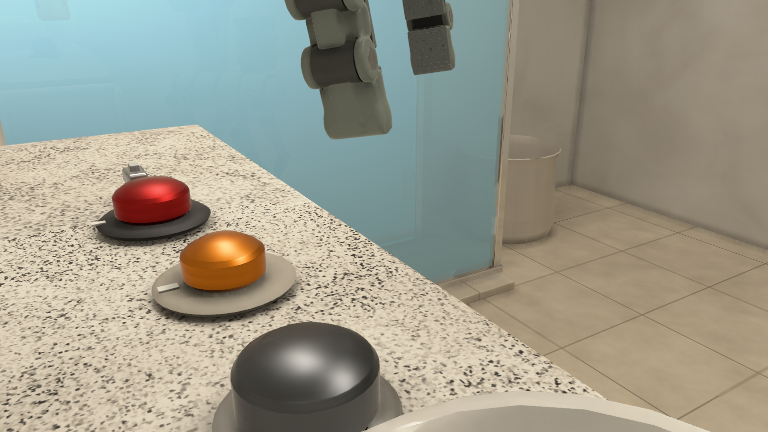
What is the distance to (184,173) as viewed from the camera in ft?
2.486

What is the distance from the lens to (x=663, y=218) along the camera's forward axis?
296.1cm

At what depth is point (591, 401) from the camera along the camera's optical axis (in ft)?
0.481

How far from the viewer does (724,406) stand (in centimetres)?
161.6

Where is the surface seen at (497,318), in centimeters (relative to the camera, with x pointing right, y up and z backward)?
(39.7, -35.9, -205.9)

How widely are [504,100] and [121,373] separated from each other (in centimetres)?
189.7

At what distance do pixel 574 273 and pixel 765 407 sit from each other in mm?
871

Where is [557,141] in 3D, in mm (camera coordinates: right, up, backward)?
(982, 422, -3330)

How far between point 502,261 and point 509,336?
2.145 m

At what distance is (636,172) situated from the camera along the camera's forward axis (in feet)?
10.141

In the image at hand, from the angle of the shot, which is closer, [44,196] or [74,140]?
[44,196]

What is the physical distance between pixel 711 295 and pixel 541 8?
161.0 centimetres

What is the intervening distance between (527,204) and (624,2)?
1235mm

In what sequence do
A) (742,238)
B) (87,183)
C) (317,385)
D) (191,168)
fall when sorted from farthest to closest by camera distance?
(742,238) > (191,168) > (87,183) > (317,385)

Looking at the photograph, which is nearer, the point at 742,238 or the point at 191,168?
the point at 191,168

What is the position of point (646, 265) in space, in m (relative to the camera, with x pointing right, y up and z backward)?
(1.094, -0.206, -2.453)

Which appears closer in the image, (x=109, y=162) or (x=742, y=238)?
(x=109, y=162)

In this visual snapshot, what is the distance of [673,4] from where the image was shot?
9.022ft

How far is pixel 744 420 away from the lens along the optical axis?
156.3 cm

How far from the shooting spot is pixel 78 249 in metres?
0.533

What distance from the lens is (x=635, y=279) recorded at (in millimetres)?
2334

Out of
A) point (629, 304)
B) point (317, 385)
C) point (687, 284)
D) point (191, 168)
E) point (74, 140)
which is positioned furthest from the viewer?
point (687, 284)

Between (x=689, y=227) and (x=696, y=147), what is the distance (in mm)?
385
